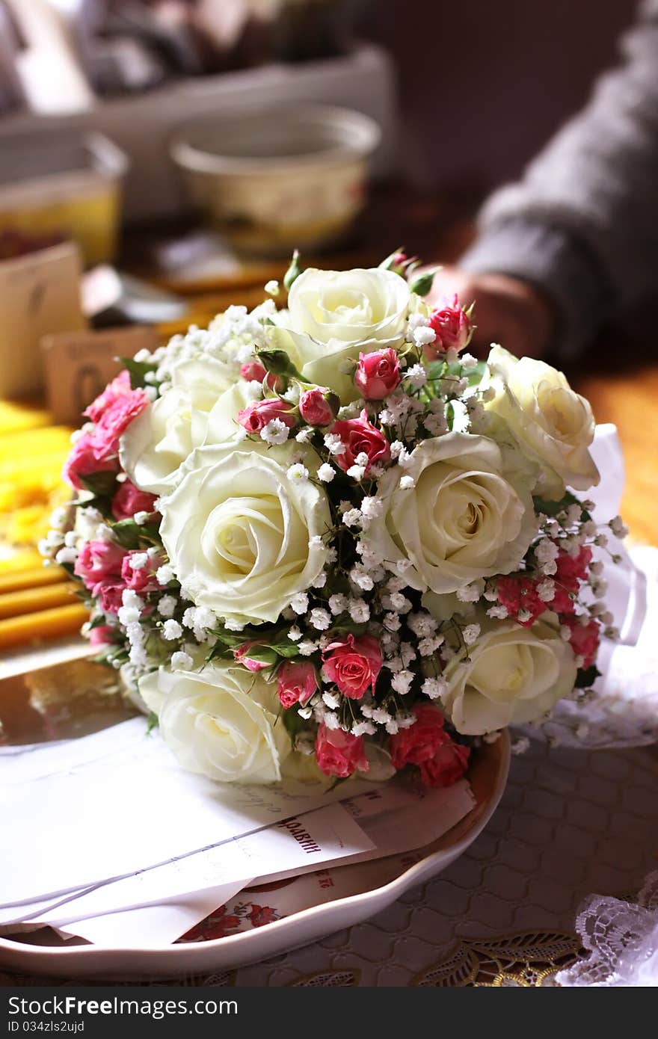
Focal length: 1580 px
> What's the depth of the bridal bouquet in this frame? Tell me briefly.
Looks like 63 cm.
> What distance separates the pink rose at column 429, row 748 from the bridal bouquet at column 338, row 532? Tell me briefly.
roughly 10 cm
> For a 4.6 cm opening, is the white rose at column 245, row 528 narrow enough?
nope
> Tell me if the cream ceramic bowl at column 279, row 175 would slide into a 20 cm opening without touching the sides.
yep
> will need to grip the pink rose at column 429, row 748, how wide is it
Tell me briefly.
It measures about 3 cm.
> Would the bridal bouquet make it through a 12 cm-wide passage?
nope
